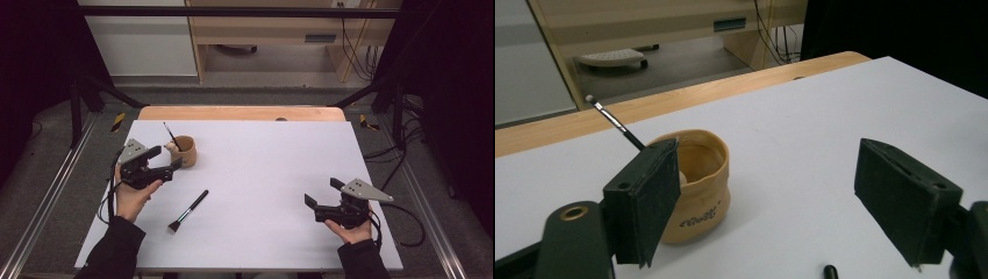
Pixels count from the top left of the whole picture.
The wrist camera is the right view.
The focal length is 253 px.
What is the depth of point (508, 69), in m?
1.052
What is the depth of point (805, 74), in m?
0.555
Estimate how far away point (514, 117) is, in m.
1.179
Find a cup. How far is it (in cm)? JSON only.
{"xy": [700, 185], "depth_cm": 19.6}
